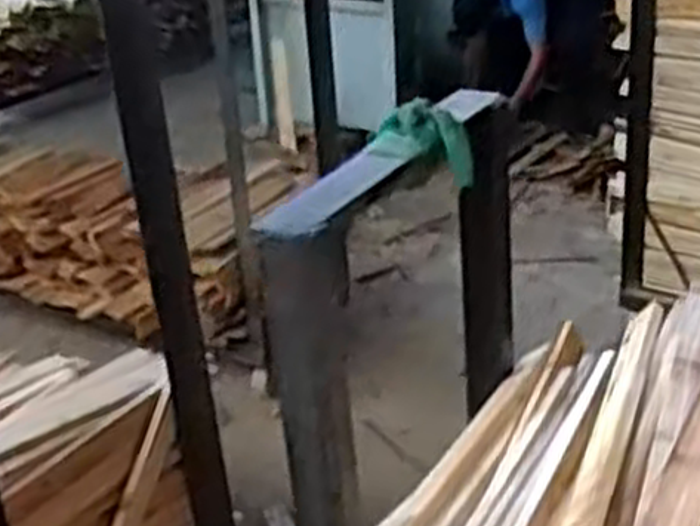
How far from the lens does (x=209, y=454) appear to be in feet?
6.60

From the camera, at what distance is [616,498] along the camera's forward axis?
2.903ft

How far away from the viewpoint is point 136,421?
1871mm

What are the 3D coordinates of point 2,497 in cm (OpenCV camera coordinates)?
(-50.7, 34.5, 167.2)

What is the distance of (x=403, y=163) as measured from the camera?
1024 mm

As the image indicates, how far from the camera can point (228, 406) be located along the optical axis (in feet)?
6.94

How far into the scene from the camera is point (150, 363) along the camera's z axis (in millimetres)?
1959

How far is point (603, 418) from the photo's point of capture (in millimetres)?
1037

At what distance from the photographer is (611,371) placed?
1.14 m

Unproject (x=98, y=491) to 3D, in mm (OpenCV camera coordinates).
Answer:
(-402, 369, 1824)

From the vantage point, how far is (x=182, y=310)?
6.202 ft
